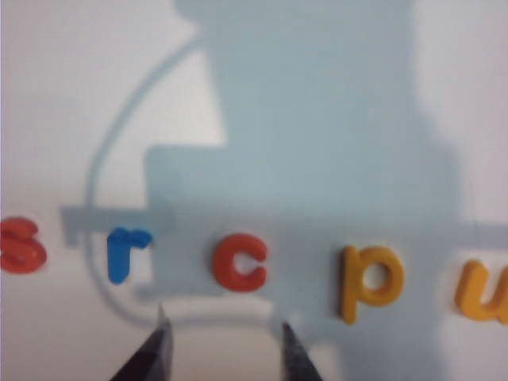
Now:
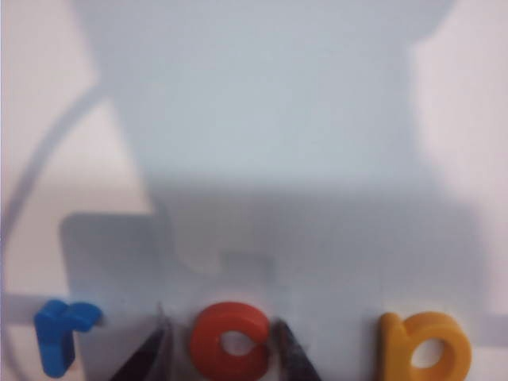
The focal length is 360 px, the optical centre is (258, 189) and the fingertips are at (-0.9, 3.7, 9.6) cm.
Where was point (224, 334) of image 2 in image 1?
[237, 254]
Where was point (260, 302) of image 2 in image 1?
[262, 235]
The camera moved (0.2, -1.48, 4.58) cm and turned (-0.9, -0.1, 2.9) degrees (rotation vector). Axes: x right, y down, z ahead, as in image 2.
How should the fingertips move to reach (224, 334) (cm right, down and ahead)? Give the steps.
Match in image 1: (237, 254)
Lens distortion: small
With the camera's turn undone = (237, 254) rotated by (0.9, 0.1, -2.9) degrees = (241, 249)
Disparity in y = 249 - 334 = -85 px
Pixels from centre = 249 - 189 = 60 px
Depth = (focal length * move down - pixels from centre * move ahead) / disparity = (360 * (-1.48) - 60 * 4.58) / (-85) = (-532.8 - 274.8) / (-85) = -807.6 / (-85) = 9.5 cm
Right of the camera = (x - centre x) * depth / focal length = (224 - 258) * 9.5 / 360 = -0.9 cm
Down from the camera = (y - centre y) * depth / focal length = (334 - 189) * 9.5 / 360 = 3.8 cm
Offset = (right, down, depth) - fingertips = (-0.9, 3.8, 9.5) - (-0.9, 3.7, 9.6) = (0.0, 0.1, -0.1) cm
Between the fingers? yes
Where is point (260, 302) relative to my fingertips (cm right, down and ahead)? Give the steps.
Match in image 1: (262, 235)
Lens distortion: small
With the camera's turn undone = (262, 235) rotated by (0.9, 0.1, -2.9) degrees = (265, 229)
Disparity in y = 229 - 302 = -73 px
Pixels from centre = 229 - 189 = 40 px
Depth = (focal length * move down - pixels from centre * move ahead) / disparity = (360 * (-1.48) - 40 * 4.58) / (-73) = (-532.8 - 183.2) / (-73) = -716 / (-73) = 9.8 cm
Right of the camera = (x - centre x) * depth / focal length = (260 - 258) * 9.8 / 360 = 0.1 cm
Down from the camera = (y - centre y) * depth / focal length = (302 - 189) * 9.8 / 360 = 3.1 cm
Offset = (right, down, depth) - fingertips = (0.1, 3.1, 9.8) - (-0.9, 3.7, 9.6) = (1.0, -0.6, 0.2) cm
Between the fingers? maybe
